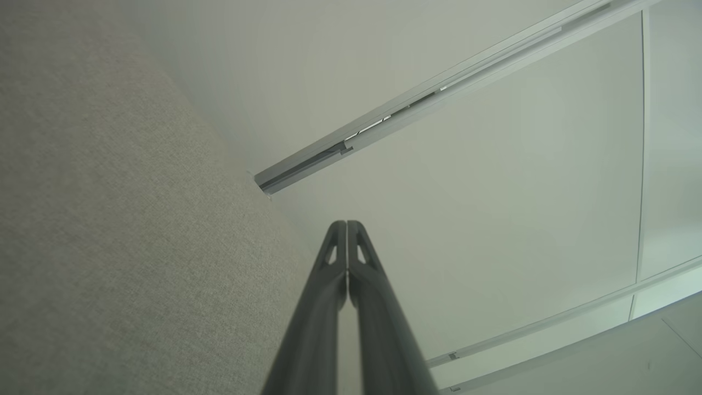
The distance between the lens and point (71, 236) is 0.145 m.
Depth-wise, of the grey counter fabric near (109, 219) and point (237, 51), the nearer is the grey counter fabric near (109, 219).
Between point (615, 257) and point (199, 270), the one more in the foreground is point (199, 270).
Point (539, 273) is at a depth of 0.973 m.
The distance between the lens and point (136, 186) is 0.202 m.
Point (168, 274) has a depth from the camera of 0.192 m.
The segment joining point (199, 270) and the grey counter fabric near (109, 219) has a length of 0.076 m.
